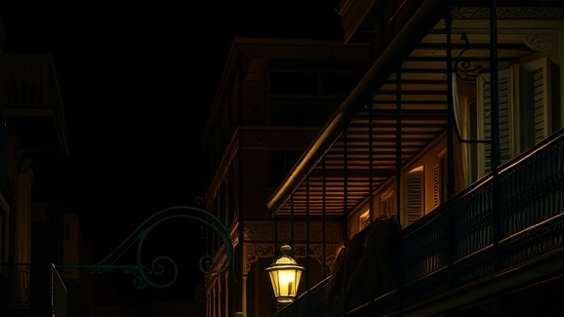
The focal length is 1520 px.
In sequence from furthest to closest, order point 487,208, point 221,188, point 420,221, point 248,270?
point 221,188 > point 248,270 > point 420,221 > point 487,208

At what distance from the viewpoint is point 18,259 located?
1311 inches

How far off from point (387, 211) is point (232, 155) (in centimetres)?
1465

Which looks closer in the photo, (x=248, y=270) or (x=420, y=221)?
(x=420, y=221)

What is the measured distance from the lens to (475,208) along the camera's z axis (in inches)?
585

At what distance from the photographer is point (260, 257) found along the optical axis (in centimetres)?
4122

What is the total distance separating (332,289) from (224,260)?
2376 cm

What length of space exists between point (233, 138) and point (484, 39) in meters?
25.9

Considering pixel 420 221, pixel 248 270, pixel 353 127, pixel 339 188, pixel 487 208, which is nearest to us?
pixel 487 208

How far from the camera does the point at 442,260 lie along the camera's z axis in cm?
1621

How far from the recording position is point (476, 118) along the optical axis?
21068 mm

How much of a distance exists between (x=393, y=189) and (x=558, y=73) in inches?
440

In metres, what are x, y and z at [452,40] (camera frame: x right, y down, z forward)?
(2.01, -1.39, 18.00)

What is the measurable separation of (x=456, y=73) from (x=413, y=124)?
14.9 feet

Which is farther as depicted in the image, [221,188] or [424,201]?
[221,188]

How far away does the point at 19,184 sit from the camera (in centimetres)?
3338

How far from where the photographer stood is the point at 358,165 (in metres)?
27.7

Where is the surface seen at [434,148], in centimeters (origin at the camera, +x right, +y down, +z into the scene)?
(255, -16, 2545)

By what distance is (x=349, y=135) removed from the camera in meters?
24.0

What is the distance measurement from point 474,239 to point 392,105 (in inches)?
295

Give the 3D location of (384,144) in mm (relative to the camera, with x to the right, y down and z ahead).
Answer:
(1740, -231, 25748)

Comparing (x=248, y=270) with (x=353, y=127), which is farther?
(x=248, y=270)

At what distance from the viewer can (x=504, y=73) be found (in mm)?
18950
